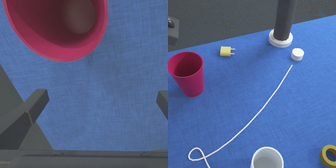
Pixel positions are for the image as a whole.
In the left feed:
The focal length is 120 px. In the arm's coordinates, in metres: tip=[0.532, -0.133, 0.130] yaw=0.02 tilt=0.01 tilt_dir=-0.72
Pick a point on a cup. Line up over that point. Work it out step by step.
Cup: pixel (58, 26)
Going straight down, the gripper lands at: (102, 53)
Offset right in the image ≈ -0.068 m
Offset up in the image ≈ 0.048 m
Image right, in the arm's axes = (cos(yaw), sin(yaw)) = (cos(0.02), sin(0.02)) = (1.000, 0.020)
Image up, in the arm's axes = (-sin(yaw), cos(yaw)) = (-0.020, 1.000)
Move = offset right · image right + offset up · image up = -0.068 · (1.000, 0.020) + 0.048 · (-0.020, 1.000) = (-0.069, 0.047) m
Goal = tip + move = (0.532, -0.133) + (-0.069, 0.047) = (0.463, -0.086) m
Distance to move = √((-0.069)² + 0.047²) = 0.083 m
Lined up before the move (within 0.02 m)? 0.083 ≥ 0.02, so no
